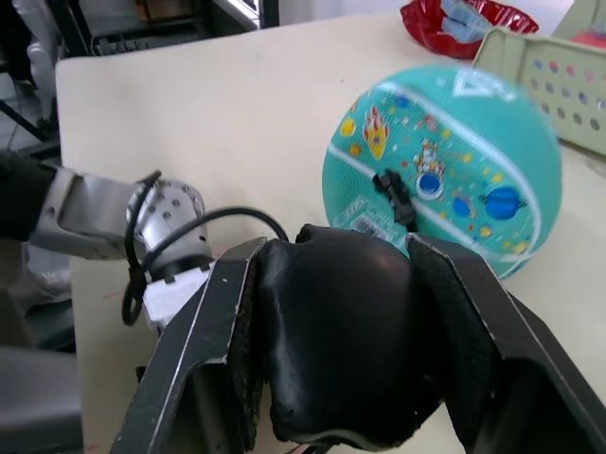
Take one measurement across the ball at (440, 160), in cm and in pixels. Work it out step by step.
Real size ≈ 15.5 cm
Edges: (334, 134), (561, 191)
Apparent size = √((561 - 334)² + (191 - 134)²) = 234 px
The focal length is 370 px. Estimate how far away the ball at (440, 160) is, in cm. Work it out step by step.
Distance = focal length × real size / apparent size = 370 × 15.5 / 234 = 24.5 cm
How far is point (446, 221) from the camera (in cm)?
24.8
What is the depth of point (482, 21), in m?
0.605
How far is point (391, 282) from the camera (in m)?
0.073
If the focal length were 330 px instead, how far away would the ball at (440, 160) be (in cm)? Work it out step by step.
Distance = focal length × real size / apparent size = 330 × 15.5 / 234 = 21.9 cm
